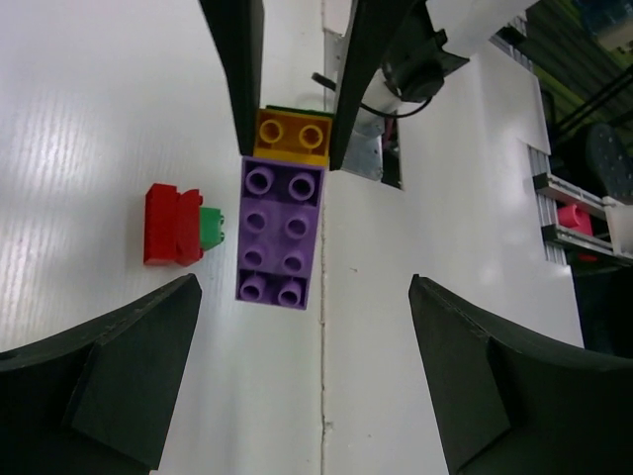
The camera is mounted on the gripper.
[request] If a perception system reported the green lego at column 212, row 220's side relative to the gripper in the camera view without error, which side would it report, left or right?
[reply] left
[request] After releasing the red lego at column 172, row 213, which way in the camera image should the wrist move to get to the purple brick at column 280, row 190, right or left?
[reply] right
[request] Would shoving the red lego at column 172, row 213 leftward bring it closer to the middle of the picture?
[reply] no
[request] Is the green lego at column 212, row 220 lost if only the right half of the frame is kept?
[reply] yes
